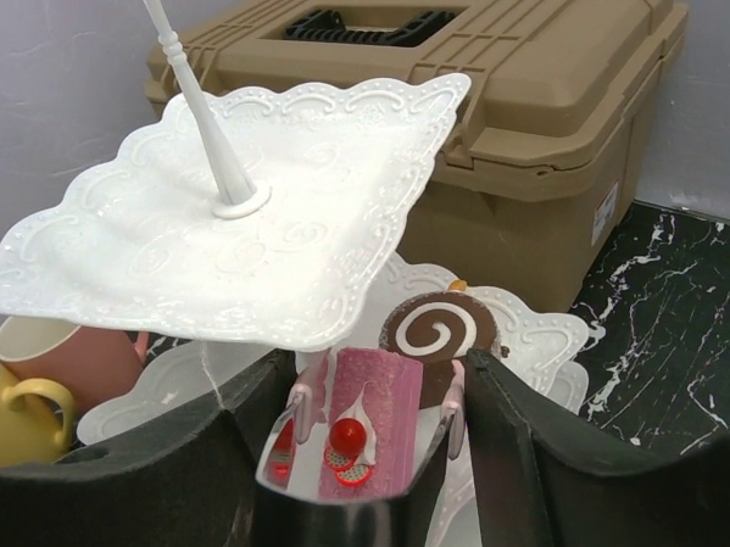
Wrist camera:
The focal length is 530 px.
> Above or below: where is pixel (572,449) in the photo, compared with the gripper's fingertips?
below
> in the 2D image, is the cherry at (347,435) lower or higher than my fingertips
lower
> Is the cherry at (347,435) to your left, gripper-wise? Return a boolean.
true
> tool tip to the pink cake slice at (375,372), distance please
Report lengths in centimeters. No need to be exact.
approx. 6 cm
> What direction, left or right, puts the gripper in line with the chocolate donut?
right
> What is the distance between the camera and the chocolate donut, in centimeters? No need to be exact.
approx. 25 cm
